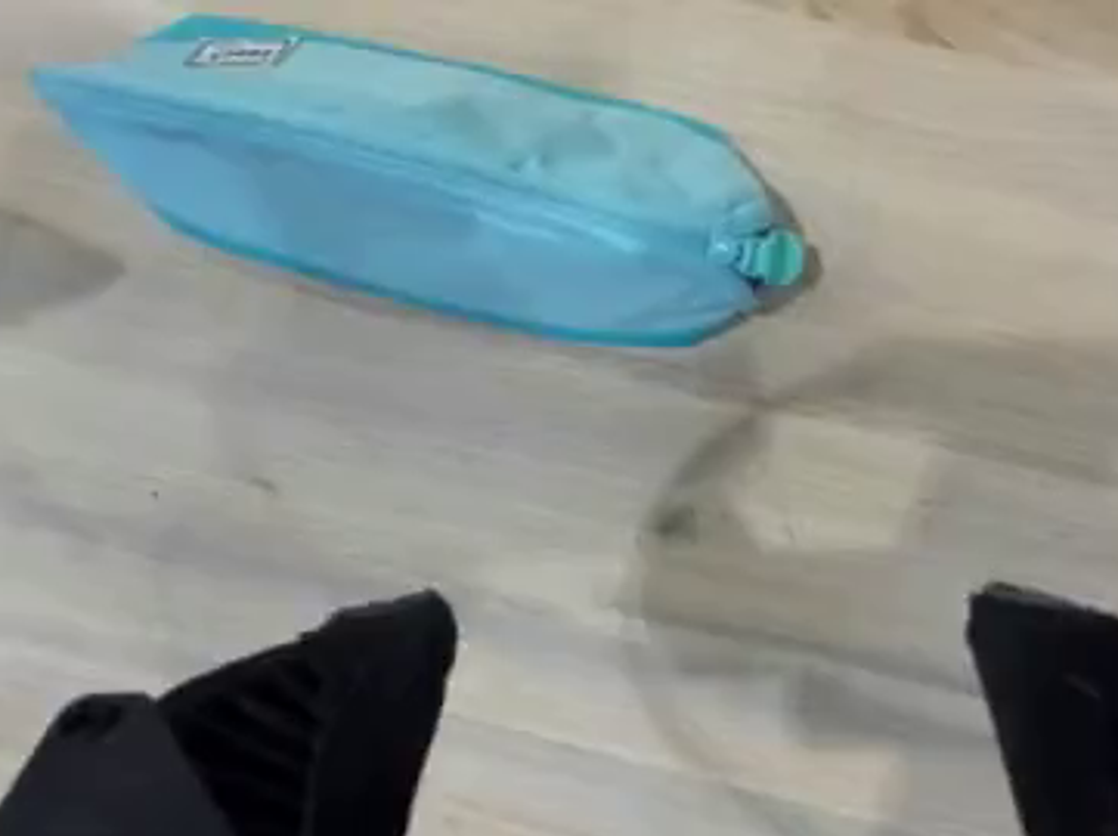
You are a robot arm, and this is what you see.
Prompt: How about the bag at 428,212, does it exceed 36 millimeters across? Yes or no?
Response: yes

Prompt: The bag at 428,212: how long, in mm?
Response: It comes to about 246 millimeters.

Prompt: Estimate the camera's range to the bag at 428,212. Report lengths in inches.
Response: Looks like 13.5 inches.

